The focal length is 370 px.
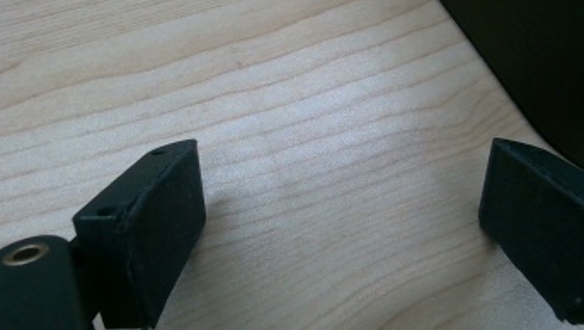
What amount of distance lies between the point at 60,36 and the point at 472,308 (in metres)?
0.157

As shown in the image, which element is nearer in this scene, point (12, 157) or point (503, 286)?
point (503, 286)

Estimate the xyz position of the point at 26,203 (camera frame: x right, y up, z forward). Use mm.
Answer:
(-74, -11, 108)

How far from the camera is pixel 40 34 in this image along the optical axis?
0.136 meters

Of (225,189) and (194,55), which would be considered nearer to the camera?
(225,189)

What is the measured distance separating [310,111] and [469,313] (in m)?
0.072

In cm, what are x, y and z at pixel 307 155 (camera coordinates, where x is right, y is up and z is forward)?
(0.5, 0.3, 11.0)

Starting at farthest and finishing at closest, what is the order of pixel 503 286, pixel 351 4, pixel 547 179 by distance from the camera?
pixel 351 4 → pixel 503 286 → pixel 547 179

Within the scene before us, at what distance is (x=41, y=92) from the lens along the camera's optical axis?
12.5 cm

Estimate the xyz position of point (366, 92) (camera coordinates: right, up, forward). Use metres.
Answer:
(0.024, 0.023, 0.118)

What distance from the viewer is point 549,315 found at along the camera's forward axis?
0.284 ft

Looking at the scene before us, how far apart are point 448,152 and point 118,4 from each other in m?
0.128

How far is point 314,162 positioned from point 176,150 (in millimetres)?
40

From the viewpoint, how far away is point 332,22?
0.132m

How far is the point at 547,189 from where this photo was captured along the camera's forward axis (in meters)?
0.069

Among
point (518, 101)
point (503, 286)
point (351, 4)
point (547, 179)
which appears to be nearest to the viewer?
point (547, 179)

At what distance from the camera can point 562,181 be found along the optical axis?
2.66 inches

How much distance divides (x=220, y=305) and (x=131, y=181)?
0.039 meters

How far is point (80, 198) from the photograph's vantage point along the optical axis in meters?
0.108

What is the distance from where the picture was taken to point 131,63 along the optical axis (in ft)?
0.421

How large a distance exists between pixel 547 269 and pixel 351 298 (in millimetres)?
44

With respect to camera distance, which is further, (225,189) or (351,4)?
(351,4)

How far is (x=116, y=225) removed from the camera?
0.064m
